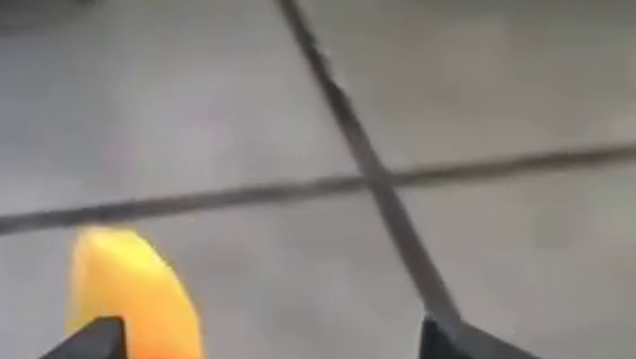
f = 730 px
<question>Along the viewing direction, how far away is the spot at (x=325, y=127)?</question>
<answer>231.3 cm.</answer>
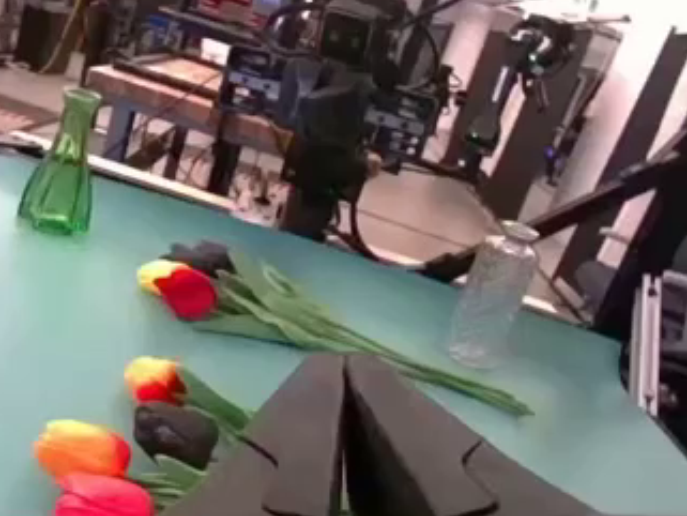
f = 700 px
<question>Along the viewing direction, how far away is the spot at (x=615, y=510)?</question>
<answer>49.1 cm.</answer>
